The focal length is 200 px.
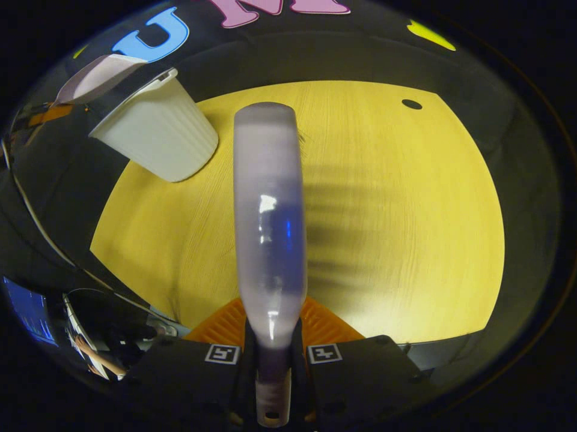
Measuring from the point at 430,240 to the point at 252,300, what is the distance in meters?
0.26

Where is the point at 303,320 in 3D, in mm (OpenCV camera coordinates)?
(11, 69, 97)

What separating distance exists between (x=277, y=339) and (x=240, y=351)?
0.03m

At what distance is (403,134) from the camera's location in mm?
281

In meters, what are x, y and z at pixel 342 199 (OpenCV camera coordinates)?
(0.077, -0.027, 0.267)

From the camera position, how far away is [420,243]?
222 millimetres

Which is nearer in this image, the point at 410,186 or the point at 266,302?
the point at 266,302

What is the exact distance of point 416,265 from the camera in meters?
0.21

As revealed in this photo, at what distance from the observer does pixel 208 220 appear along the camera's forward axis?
30.5cm

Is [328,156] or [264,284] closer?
[264,284]

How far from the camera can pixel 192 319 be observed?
248 mm

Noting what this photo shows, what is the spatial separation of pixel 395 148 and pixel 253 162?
0.950 ft

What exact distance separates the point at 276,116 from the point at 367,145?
0.25 meters

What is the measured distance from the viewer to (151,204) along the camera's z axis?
13.98 inches

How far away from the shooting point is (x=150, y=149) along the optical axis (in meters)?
0.24

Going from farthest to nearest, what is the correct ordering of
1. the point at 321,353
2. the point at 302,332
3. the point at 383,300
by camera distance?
the point at 383,300
the point at 302,332
the point at 321,353

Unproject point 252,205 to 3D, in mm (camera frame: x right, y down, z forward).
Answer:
(-18, -6, 94)

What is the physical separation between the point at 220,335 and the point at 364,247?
21.2 cm

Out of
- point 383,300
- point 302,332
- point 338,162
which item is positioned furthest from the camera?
point 338,162

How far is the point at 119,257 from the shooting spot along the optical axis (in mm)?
330

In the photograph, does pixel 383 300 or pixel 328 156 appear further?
pixel 328 156

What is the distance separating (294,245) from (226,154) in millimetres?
323

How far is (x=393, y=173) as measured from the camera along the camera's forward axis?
0.26 meters
